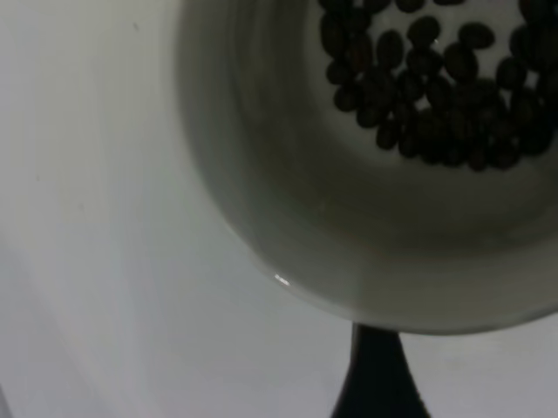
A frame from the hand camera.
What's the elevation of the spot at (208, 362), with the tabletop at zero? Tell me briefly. Measured up from the tabletop, the spot at (208, 362) is at 0.0cm.
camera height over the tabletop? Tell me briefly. The lens's height over the tabletop is 17.8cm.
